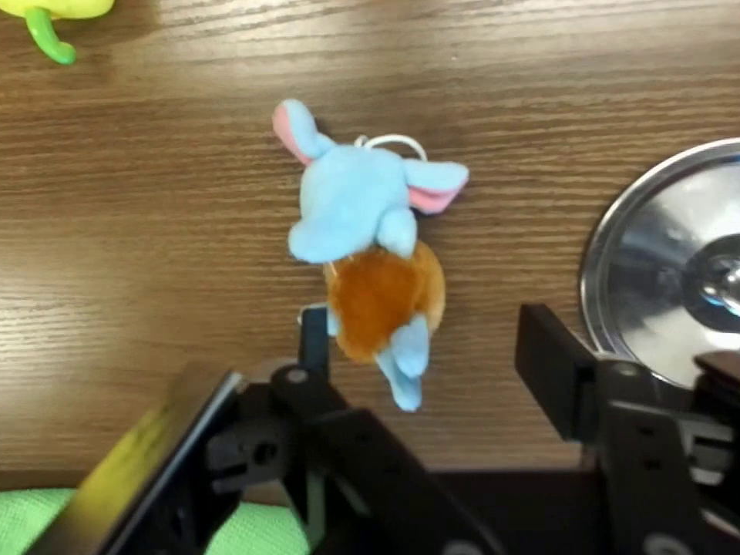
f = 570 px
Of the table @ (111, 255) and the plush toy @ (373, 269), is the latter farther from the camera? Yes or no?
No.
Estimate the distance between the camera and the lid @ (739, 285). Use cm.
20.6 centimeters.
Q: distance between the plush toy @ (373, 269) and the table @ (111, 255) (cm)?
12.5 centimeters.
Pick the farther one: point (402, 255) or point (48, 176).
Point (48, 176).
